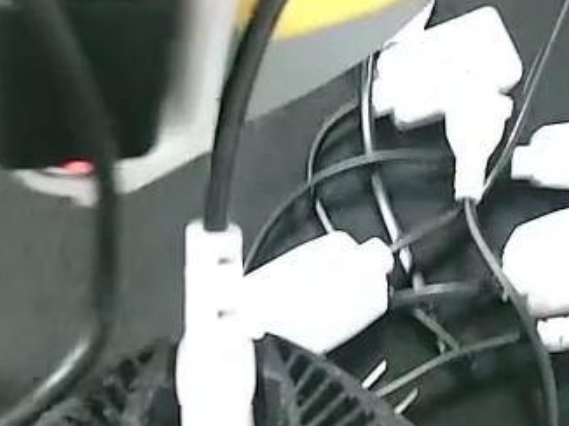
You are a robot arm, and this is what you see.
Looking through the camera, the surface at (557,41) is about 328mm away.
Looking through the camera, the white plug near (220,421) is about 116mm away.
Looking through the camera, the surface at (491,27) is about 303mm away.
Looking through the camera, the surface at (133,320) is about 262mm away.
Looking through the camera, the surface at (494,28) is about 303mm away.
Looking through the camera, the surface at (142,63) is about 97mm away.
